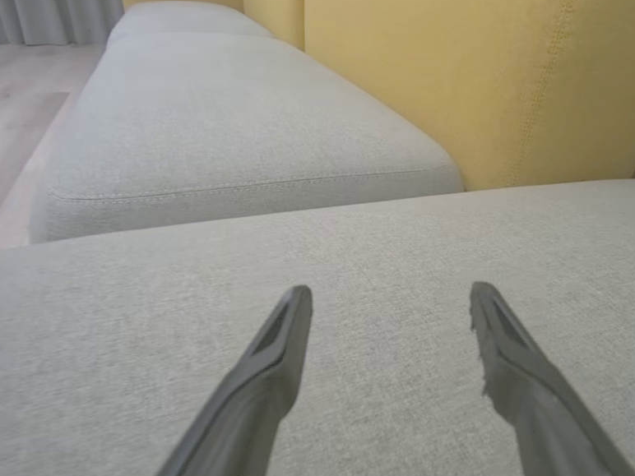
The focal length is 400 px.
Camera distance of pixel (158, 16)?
Approx. 1.739 m.

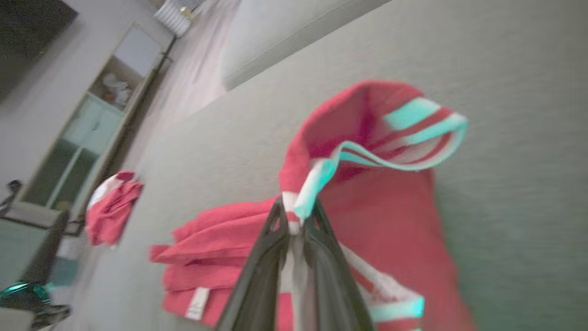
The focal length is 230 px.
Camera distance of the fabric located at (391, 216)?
Approx. 0.147 m.

